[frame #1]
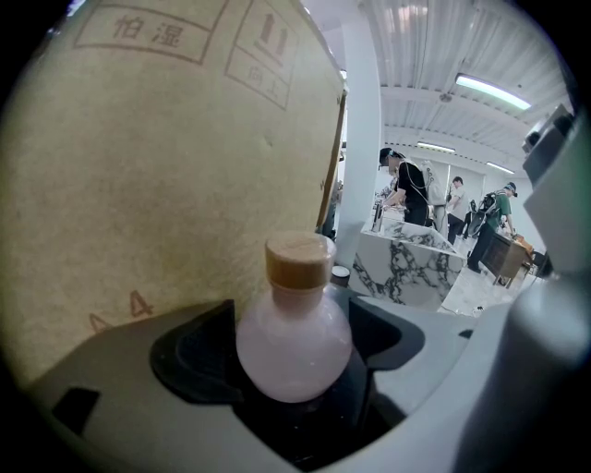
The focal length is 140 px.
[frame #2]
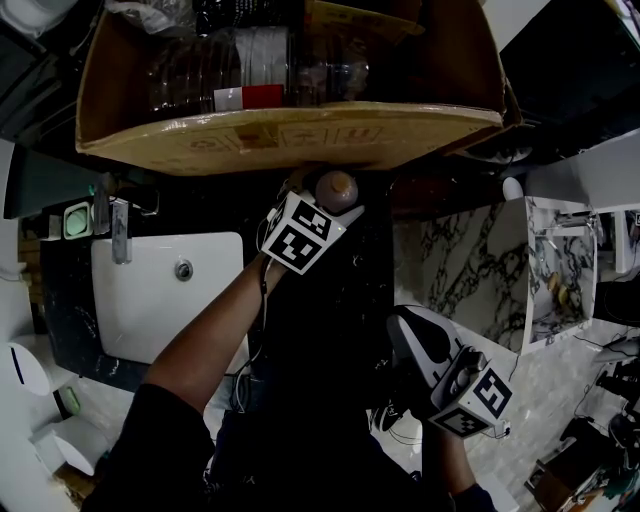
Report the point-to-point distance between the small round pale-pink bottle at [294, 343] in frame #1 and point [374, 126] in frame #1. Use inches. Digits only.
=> 48.1
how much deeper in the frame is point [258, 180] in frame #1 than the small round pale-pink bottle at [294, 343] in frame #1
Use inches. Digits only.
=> 0.8
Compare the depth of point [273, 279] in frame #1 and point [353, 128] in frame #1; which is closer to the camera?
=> point [273, 279] in frame #1
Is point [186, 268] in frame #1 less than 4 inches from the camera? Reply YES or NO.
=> YES
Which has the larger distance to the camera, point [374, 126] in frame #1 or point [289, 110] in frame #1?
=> point [374, 126] in frame #1
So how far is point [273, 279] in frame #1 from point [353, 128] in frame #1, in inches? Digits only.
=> 47.6
